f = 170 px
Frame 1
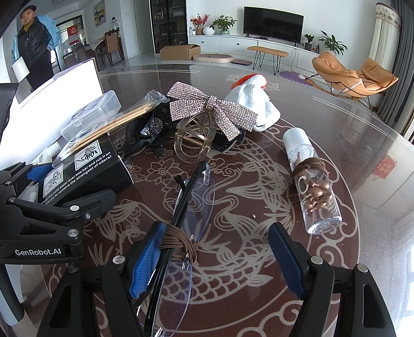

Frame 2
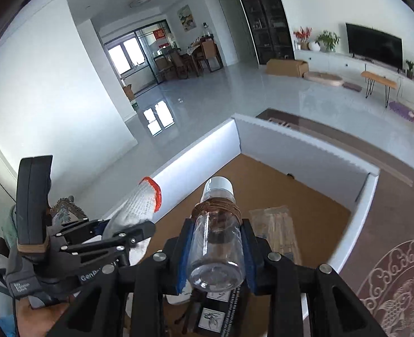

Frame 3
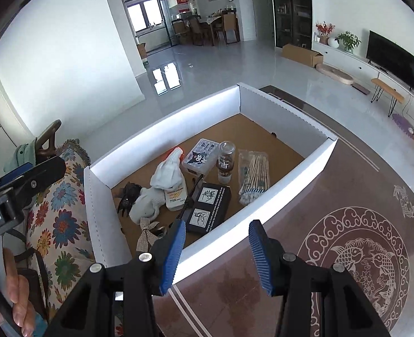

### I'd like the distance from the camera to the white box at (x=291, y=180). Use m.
Roughly 0.232m from the viewpoint.

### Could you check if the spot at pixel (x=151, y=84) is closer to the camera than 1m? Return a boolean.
false

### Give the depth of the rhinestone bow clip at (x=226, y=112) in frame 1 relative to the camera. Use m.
0.130m, roughly.

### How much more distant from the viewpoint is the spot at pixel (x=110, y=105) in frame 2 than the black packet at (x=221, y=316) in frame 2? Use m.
By about 1.423m.

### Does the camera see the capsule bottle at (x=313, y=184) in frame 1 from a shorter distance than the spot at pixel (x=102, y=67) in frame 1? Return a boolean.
true

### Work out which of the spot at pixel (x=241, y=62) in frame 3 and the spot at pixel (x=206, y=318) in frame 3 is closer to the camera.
Looks like the spot at pixel (x=206, y=318) in frame 3.

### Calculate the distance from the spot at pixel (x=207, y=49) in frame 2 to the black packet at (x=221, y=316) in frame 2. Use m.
4.155m

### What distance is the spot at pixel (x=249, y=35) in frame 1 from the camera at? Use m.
Around 2.021m.

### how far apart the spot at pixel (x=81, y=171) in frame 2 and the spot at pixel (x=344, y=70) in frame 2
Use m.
roughly 3.654m

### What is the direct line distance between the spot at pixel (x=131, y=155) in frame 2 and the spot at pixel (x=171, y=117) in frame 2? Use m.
It's about 0.752m.

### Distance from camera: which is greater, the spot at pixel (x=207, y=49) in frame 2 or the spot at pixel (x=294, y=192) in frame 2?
The spot at pixel (x=207, y=49) in frame 2.

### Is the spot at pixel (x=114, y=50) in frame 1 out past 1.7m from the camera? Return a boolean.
true

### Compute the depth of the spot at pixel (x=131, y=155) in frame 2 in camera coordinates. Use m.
Close to 1.836m.

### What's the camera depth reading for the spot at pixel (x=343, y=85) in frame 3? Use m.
It's roughly 1.541m from the lens.

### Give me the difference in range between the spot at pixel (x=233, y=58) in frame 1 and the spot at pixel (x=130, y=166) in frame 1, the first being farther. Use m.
The spot at pixel (x=233, y=58) in frame 1 is 2.024m farther back.

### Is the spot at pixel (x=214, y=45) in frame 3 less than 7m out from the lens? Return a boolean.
true

